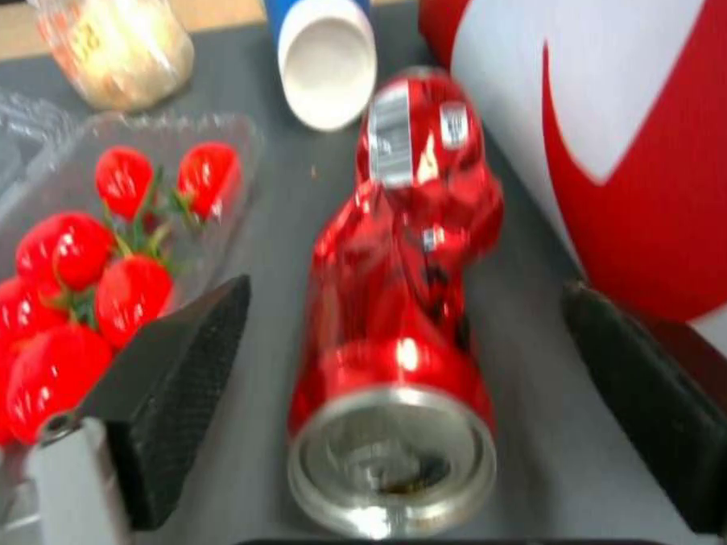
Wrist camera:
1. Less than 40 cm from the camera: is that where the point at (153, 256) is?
Yes.
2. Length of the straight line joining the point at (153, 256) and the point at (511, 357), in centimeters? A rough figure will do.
17 cm.
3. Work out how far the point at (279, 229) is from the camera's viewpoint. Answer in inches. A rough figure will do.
8 in.
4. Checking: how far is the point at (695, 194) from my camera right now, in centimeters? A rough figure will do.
11 cm.
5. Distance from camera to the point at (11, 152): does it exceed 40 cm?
No.
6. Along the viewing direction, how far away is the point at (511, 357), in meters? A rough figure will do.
0.15 m.
